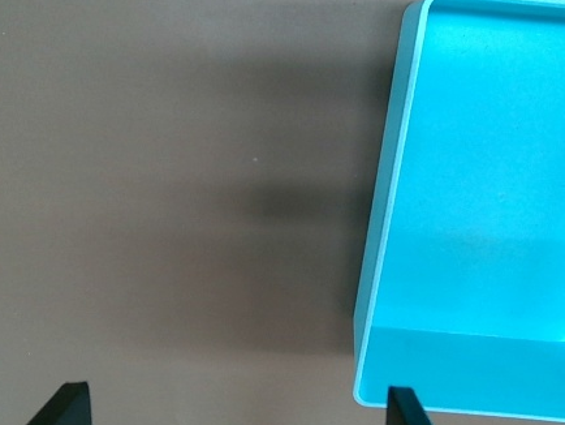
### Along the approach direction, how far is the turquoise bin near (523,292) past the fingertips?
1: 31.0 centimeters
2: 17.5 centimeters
1

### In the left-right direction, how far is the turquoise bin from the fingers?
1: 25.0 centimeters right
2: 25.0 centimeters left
1

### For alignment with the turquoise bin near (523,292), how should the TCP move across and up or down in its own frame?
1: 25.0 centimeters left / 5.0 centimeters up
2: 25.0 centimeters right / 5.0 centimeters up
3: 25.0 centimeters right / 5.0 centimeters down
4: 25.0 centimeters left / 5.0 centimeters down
3

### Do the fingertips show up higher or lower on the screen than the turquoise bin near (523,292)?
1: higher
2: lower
2

